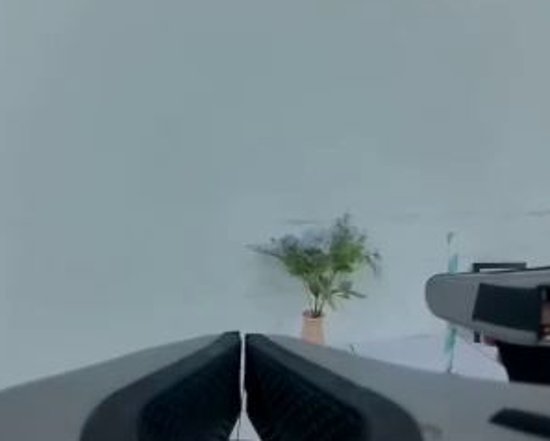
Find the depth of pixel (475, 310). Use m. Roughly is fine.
Approximately 0.14 metres.
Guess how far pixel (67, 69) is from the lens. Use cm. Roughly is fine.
It's 60 centimetres away.
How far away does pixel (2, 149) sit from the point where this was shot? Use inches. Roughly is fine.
Roughly 23 inches.
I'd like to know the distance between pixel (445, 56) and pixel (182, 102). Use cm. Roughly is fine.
Around 74 centimetres, point to point.
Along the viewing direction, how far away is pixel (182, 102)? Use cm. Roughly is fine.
The depth is 63 centimetres.
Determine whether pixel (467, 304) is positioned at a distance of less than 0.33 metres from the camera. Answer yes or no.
Yes
